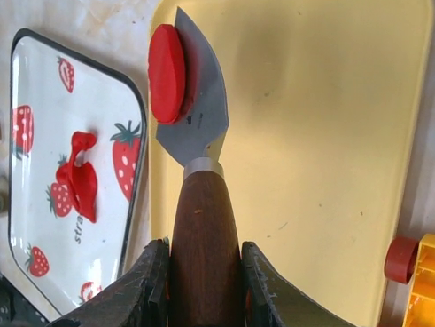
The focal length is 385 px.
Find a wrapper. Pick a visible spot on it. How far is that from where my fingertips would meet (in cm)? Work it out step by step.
Where the fingertips would meet: pixel (208, 249), depth ≈ 14.9 cm
Wrapper: pixel (166, 61), depth ≈ 22.4 cm
Forward = object depth − fingertip depth = 22.4 − 14.9 = 7.5 cm
Right of the fingertips ≈ -2.7 cm
Down from the fingertips ≈ -9.8 cm
Distance = √(forward² + right² + down²) = √(7.5² + (-2.7)² + (-9.8)²) = 12.6 cm
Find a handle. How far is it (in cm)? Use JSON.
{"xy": [204, 219], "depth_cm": 13.8}
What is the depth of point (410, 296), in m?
0.22
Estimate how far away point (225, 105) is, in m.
0.20
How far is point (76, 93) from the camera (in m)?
0.43
